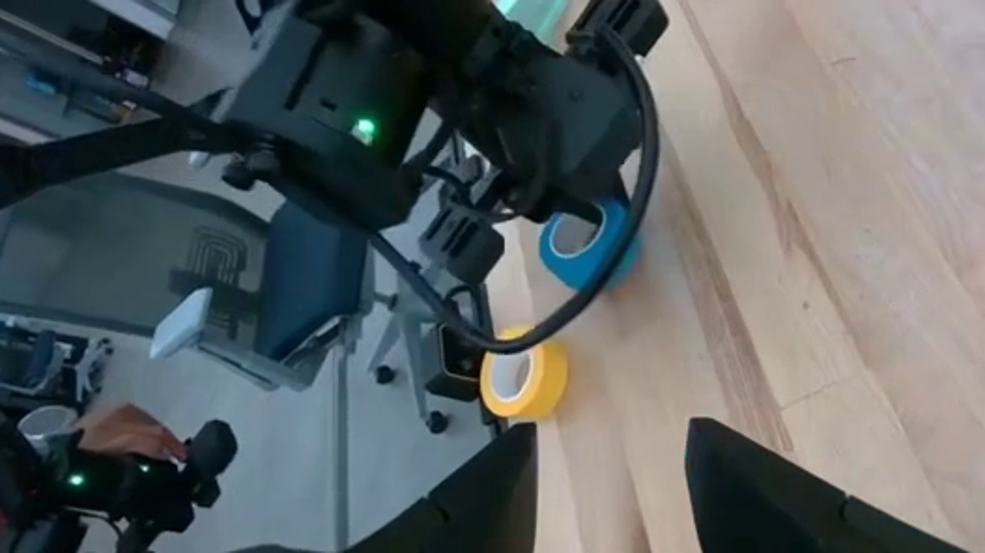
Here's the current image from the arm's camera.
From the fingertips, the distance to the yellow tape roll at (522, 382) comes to 30 cm.
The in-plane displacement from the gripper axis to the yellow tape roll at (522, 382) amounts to 3 cm left and 11 cm down.
